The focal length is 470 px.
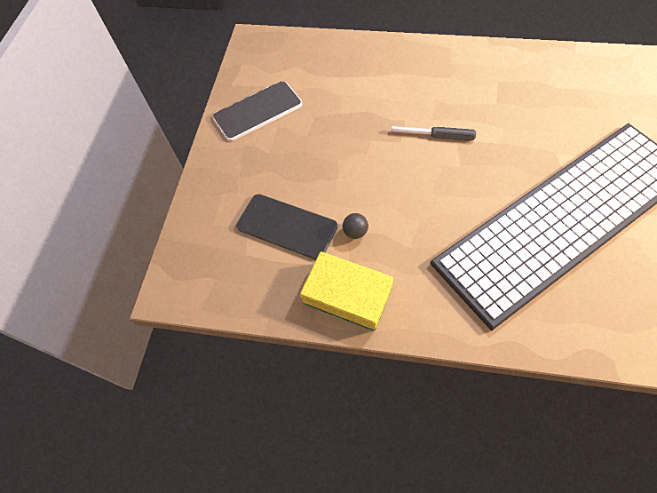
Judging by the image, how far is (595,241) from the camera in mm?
686

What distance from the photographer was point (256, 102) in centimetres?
87.0

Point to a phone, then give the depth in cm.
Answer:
(287,226), 74.1 cm

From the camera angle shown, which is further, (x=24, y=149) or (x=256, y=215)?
(x=24, y=149)

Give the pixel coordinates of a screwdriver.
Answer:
[439,132]

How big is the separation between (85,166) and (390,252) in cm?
73.6

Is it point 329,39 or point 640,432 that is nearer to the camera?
point 329,39

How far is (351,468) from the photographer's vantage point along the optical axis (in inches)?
47.78

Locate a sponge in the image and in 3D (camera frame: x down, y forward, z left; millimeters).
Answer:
[347,290], at (62, 653, -27)

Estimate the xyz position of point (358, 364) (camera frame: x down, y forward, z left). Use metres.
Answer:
(0.339, 1.339, -0.085)

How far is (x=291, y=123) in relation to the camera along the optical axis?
2.793 ft

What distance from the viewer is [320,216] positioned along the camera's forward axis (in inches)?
29.36

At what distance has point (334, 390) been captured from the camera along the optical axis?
1.310m

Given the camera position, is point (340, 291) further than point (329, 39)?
No

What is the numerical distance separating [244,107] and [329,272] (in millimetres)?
386

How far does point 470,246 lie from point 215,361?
3.045 ft

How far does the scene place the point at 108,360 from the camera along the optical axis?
1.211 m

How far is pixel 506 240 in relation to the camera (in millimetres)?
696

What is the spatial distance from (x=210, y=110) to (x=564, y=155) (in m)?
0.629

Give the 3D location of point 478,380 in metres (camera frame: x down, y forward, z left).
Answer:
(0.373, 1.298, -0.417)
